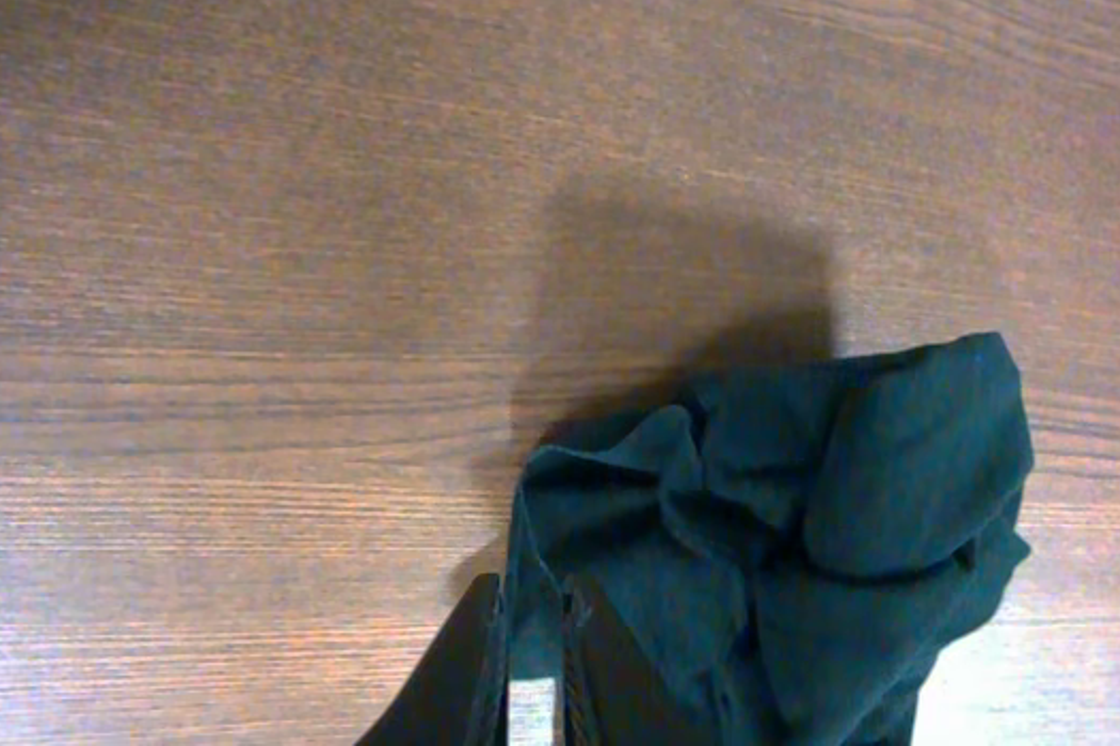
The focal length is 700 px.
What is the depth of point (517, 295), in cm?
23.2
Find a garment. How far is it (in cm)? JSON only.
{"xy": [784, 510], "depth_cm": 23.4}
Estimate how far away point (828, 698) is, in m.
0.214
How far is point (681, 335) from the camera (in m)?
0.249
